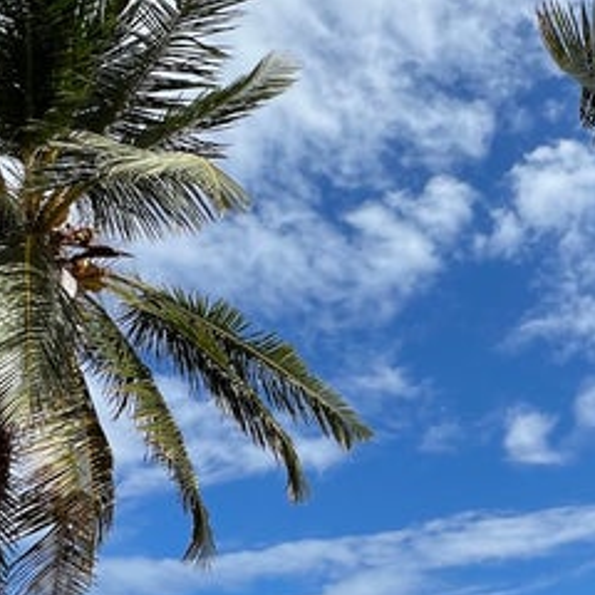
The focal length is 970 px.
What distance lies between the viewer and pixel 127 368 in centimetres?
910

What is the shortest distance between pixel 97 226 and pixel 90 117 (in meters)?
0.94

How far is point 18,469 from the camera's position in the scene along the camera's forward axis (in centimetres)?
859

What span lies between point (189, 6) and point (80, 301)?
2.83m

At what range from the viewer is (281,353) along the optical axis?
976cm

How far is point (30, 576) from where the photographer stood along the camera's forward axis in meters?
9.32

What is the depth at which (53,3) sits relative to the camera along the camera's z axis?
8.20 meters

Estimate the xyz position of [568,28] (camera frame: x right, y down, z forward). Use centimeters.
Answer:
(211, -205, 757)

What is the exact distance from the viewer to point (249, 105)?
1013 cm

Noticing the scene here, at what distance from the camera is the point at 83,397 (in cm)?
867

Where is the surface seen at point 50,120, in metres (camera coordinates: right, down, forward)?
(-1.83, -1.31, 8.25)

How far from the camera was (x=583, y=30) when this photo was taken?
7.47 metres

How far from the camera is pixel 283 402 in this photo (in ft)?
32.6

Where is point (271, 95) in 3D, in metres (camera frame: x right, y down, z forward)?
(-0.19, -1.95, 10.22)
